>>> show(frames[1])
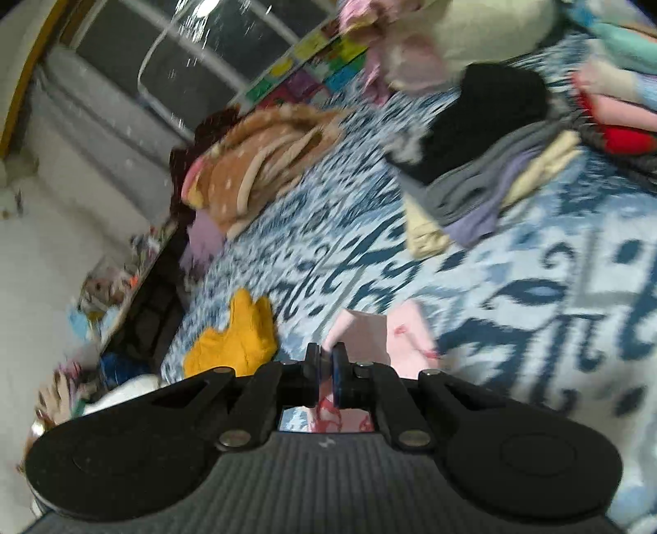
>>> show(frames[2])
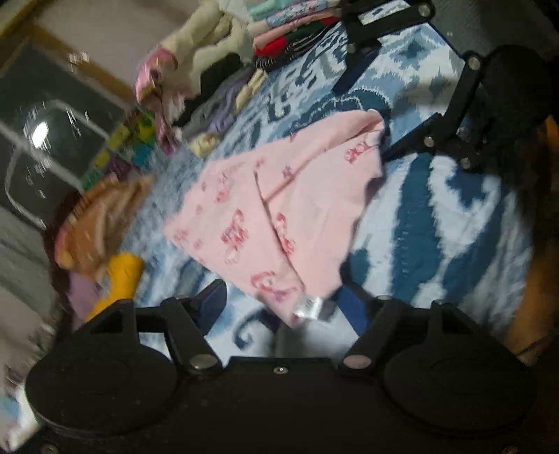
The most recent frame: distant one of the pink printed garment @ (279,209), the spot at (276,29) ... The spot at (276,29)
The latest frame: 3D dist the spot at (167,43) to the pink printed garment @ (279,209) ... 3.0 feet
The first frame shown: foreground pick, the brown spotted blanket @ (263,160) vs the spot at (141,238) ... The brown spotted blanket @ (263,160)
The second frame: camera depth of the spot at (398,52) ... 0.7 feet
